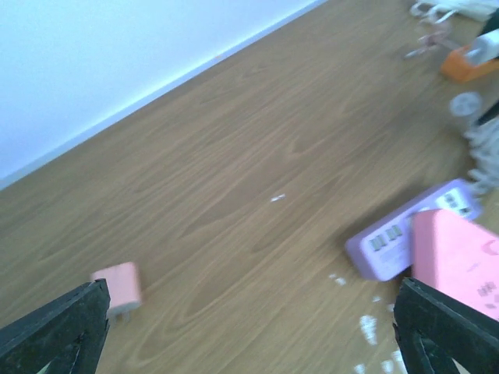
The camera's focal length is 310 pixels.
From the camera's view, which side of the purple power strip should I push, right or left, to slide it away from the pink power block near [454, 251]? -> right
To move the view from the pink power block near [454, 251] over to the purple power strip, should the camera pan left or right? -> left
